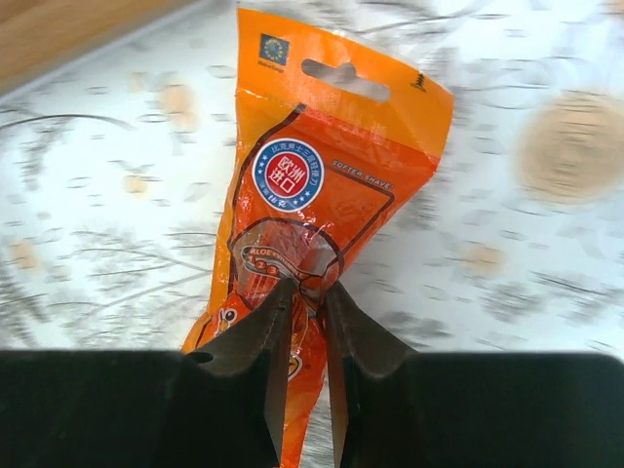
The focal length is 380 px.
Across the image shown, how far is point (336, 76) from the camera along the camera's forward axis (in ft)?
0.435

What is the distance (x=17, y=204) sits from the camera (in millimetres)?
184

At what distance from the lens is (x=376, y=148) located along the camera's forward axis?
13.3 cm

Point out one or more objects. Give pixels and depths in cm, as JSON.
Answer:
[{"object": "orange packet", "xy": [322, 175], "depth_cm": 13.4}]

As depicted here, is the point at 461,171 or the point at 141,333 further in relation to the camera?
the point at 141,333

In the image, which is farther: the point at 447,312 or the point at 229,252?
the point at 447,312

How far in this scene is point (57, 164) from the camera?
0.573 feet

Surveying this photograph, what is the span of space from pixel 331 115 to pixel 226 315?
8.1 centimetres

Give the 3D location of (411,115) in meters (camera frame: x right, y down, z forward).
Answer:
(0.035, -0.043, 0.133)

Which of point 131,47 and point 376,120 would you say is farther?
point 131,47

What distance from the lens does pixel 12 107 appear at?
0.560 ft

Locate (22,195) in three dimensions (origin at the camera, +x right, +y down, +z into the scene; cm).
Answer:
(-13.9, -2.1, 18.2)

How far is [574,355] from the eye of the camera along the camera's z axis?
34 millimetres

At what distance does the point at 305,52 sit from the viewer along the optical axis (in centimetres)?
13.3

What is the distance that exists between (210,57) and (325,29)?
0.154ft

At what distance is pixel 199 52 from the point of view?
0.152m

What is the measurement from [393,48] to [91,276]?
0.565ft

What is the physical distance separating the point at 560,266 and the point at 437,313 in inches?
2.04
